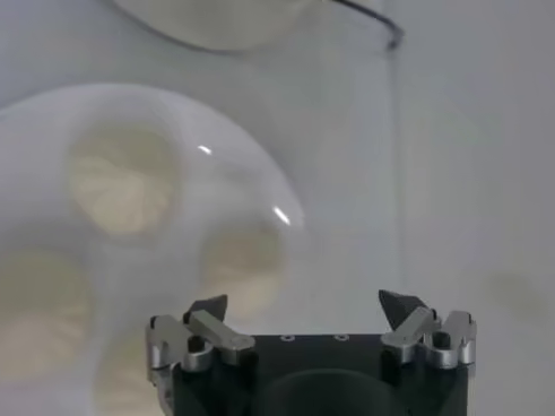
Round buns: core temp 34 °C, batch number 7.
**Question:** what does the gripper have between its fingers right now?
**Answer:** Nothing, it's empty.

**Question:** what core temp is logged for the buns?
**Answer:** The logged core temp is 34 °C.

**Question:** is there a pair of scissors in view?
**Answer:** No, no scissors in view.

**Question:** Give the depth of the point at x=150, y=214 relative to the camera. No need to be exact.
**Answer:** roughly 323 mm

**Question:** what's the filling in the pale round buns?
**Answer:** Can't tell from the photo, since the insides aren't visible.

